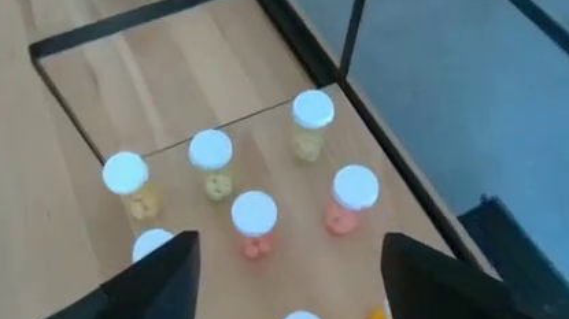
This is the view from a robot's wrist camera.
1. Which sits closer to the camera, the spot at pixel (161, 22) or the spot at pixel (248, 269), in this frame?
the spot at pixel (248, 269)
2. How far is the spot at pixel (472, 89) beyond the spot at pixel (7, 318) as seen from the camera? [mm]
1140 mm
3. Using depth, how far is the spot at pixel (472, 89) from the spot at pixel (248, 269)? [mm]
1343 mm
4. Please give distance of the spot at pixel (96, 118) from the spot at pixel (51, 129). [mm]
43 mm
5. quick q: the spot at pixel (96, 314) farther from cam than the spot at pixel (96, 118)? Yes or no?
no
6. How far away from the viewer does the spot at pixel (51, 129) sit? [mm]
401 mm
